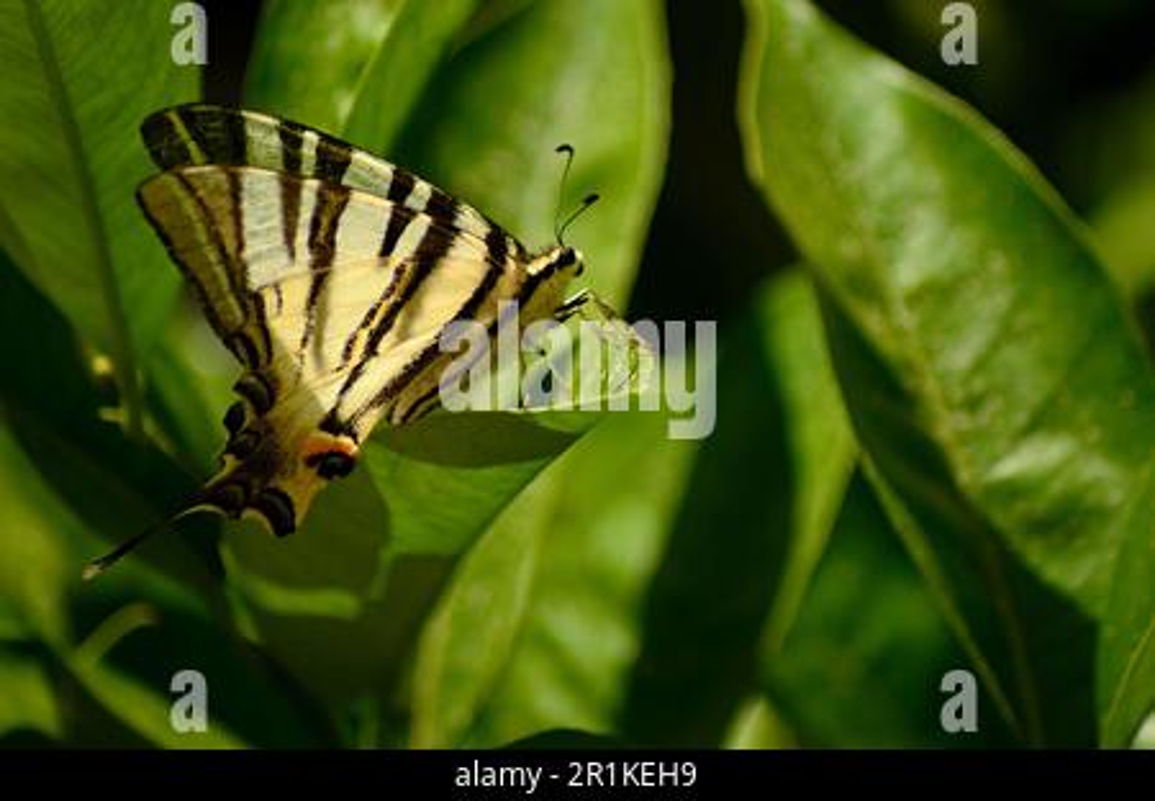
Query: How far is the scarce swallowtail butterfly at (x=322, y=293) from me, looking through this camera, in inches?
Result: 9.8
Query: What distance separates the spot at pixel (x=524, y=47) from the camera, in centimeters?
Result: 26.4
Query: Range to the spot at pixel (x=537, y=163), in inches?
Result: 10.3
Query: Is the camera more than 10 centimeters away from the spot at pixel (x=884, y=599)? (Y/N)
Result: Y.
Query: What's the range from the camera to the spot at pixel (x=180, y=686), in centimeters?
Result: 24.9
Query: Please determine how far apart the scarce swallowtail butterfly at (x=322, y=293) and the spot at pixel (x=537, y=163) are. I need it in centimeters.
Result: 2.7
